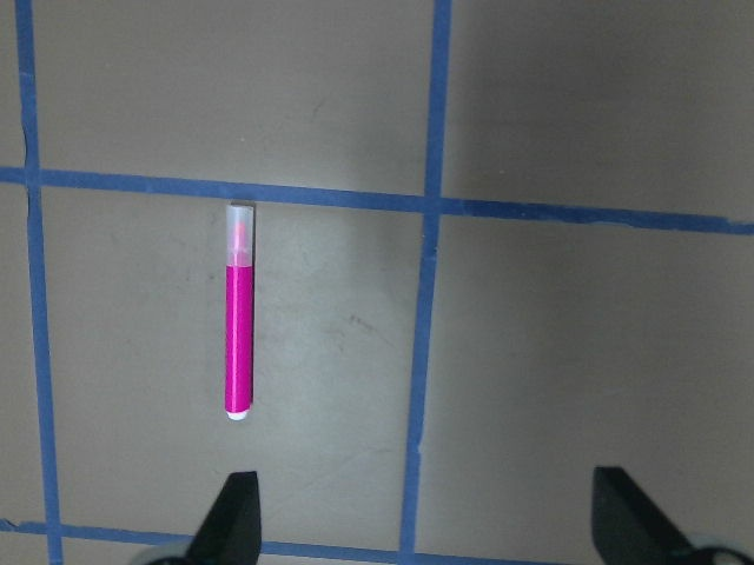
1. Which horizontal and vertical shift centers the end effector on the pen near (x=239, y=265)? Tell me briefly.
9.8 cm to the left and 5.0 cm up.
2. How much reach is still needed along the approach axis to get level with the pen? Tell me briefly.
Approx. 17.4 cm.
